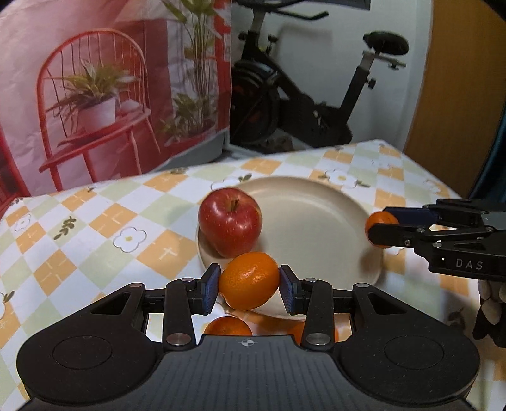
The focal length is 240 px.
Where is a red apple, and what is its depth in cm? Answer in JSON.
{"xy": [230, 226], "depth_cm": 20.6}
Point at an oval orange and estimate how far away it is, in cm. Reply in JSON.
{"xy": [249, 285], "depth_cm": 13.3}
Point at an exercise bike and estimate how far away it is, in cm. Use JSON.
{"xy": [310, 104], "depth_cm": 94.4}
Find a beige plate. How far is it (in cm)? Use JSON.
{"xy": [319, 221], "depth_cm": 27.8}
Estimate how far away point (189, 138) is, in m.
1.028
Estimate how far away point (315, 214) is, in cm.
28.8
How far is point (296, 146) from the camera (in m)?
1.411
